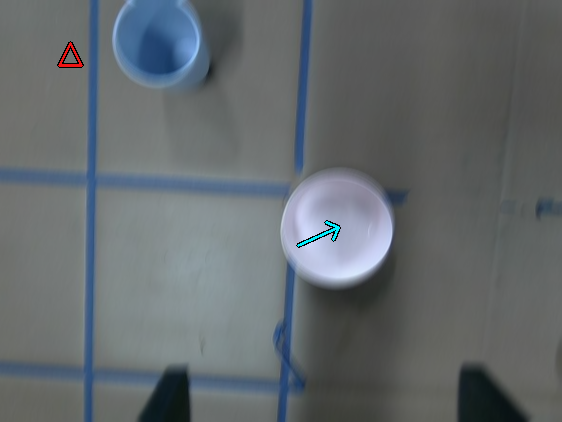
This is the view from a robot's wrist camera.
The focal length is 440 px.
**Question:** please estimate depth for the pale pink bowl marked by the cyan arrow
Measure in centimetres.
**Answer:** 50.9

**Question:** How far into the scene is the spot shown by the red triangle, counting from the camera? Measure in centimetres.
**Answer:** 50.5

